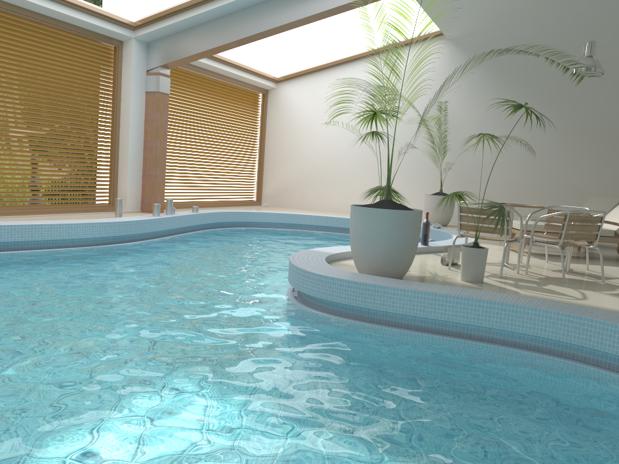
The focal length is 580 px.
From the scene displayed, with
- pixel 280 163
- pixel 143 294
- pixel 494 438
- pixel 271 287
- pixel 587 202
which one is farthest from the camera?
pixel 280 163

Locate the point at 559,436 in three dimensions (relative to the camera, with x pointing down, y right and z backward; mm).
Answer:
(970, 1188, -2774)

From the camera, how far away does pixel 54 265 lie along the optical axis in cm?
626

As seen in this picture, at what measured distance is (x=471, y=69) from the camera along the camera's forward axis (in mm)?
12920

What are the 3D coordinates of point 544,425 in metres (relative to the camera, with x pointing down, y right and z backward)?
(0.96, 1.16, -2.89)

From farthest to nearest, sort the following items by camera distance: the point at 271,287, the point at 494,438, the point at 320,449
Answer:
the point at 271,287
the point at 494,438
the point at 320,449

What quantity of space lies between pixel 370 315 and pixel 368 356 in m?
0.93

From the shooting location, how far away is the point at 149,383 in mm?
3074

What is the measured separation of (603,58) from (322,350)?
426 inches

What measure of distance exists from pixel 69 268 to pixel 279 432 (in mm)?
4302

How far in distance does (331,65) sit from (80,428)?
12.7 metres

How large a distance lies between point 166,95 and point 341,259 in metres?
5.88

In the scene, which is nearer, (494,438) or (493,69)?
(494,438)

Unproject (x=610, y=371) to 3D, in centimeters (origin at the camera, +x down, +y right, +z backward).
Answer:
(91, 196, -381)

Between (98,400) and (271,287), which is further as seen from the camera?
(271,287)

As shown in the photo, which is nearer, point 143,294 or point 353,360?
point 353,360

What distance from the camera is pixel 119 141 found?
33.9ft

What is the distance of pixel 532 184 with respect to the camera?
12552 mm

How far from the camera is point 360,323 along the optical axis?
465 cm

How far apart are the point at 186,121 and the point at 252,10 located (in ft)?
12.0

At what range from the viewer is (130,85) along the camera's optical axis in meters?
10.2

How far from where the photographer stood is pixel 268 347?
3.86 meters

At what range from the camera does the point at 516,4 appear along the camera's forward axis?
452 inches
